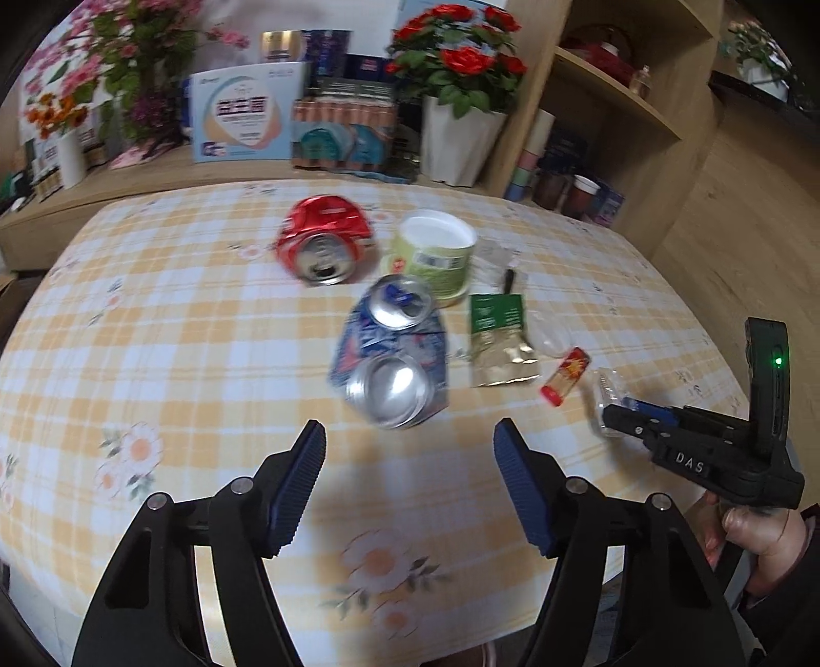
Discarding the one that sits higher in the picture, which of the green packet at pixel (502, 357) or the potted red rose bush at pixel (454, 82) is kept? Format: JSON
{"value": "the green packet"}
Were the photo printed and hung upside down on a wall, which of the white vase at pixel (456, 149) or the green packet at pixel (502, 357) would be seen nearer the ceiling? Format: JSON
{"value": "the green packet"}
